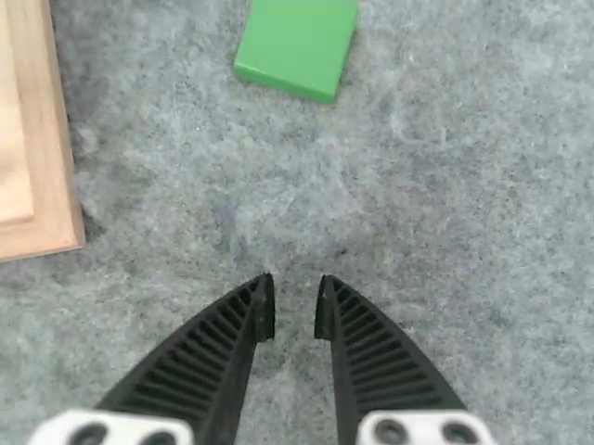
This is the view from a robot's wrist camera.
Which one is more distant from the lens: the spot at pixel column 273, row 28 or the spot at pixel column 355, row 352? Answer in JSON.
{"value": "spot at pixel column 273, row 28"}
please estimate depth for the green square at column 297, row 41
(Unit: cm) Answer in JSON.
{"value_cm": 14.3}
From where this photo was taken, how far away is the spot at pixel column 164, row 351? (Unit: cm) Answer in JSON.
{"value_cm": 9.2}
For the spot at pixel column 405, row 407 and the spot at pixel column 407, row 222, which is farther from the camera? Answer in JSON.
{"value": "spot at pixel column 407, row 222"}
Along the viewing direction, how far away is the spot at pixel column 83, row 279? (Unit: cm) Answer in JSON.
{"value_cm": 13.5}
